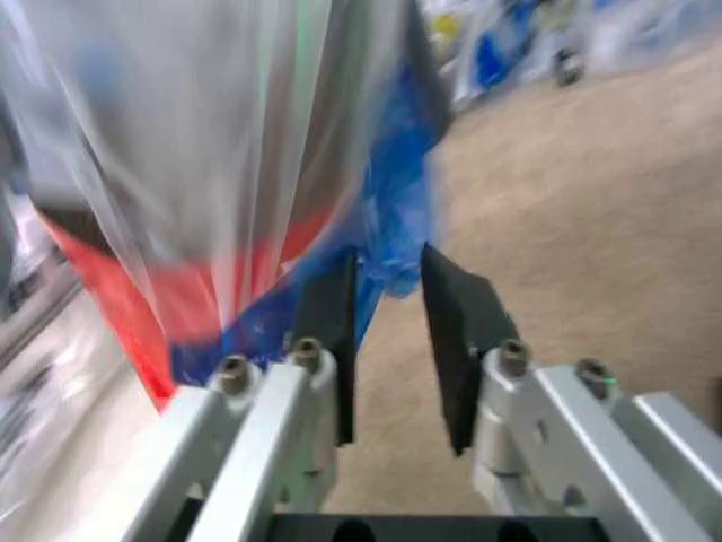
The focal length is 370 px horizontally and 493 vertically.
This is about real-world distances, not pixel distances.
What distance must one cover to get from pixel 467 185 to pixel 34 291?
60.7 centimetres

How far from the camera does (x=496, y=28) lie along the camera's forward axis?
76.0 centimetres

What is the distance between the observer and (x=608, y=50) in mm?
639

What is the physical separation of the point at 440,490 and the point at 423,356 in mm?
143

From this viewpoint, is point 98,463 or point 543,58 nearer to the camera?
point 98,463

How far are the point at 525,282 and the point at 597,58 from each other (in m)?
0.406

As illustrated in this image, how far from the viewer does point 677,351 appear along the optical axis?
1.114ft

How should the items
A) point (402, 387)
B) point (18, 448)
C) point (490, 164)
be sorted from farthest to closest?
point (490, 164), point (402, 387), point (18, 448)

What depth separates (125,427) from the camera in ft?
1.448

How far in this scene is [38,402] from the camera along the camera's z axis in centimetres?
36.1

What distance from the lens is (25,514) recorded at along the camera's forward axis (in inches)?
13.48

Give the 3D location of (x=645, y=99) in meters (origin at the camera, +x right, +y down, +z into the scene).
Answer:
(0.437, -0.199, 0.553)

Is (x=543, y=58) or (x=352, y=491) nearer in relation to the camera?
(x=352, y=491)

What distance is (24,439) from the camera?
344mm

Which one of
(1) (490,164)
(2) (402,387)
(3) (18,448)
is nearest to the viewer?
(3) (18,448)

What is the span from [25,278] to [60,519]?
7.43 inches

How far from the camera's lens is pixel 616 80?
0.611m

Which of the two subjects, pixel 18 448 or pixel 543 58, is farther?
pixel 543 58

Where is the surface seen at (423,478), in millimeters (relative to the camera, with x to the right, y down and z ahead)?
(70, 164, 393)

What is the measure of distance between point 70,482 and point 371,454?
1.065ft

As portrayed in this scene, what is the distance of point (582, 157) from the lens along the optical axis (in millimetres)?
548

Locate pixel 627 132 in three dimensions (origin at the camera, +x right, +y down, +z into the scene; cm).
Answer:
(39.4, -15.6, 53.1)

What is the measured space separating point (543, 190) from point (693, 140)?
17.8cm
